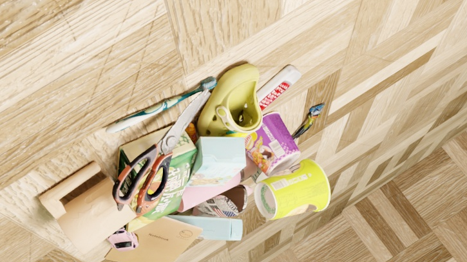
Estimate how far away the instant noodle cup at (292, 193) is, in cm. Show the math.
Opposite edges: (258, 211), (327, 177)
Actual size parallel to the image plane ≈ 15.3 cm
Size in the image = √((327 - 258)² + (211 - 177)²) = 77 px
Focal length ≈ 590 px
Distance = focal length × actual size / size in the image = 590 × 15.3 / 77 = 117.2 cm
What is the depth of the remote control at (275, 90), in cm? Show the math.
Opposite edges: (258, 103), (297, 68)
Actual size parallel to the image plane ≈ 9.4 cm
Size in the image = √((297 - 258)² + (103 - 68)²) = 52 px
Distance = focal length × actual size / size in the image = 590 × 9.4 / 52 = 106.7 cm
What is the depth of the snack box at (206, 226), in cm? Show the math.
Opposite edges: (167, 217), (242, 220)
Actual size parallel to the image plane ≈ 17.0 cm
Size in the image = √((242 - 167)² + (220 - 217)²) = 75 px
Distance = focal length × actual size / size in the image = 590 × 17.0 / 75 = 133.7 cm
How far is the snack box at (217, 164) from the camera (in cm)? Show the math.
Opposite edges: (193, 164), (246, 163)
Actual size parallel to the image plane ≈ 9.1 cm
Size in the image = √((246 - 193)² + (164 - 163)²) = 53 px
Distance = focal length × actual size / size in the image = 590 × 9.1 / 53 = 101.3 cm
